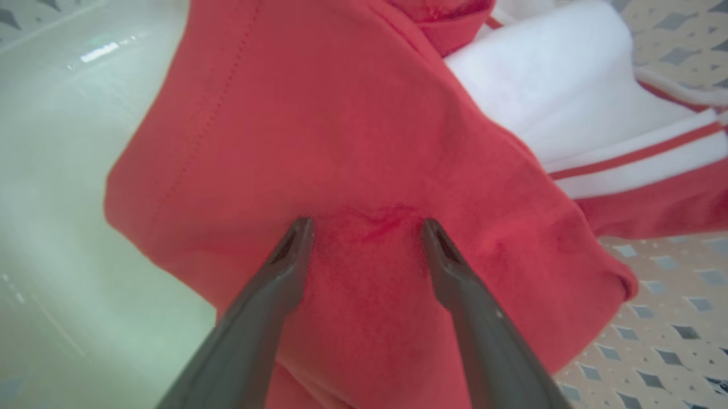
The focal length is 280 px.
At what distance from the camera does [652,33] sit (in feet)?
0.658
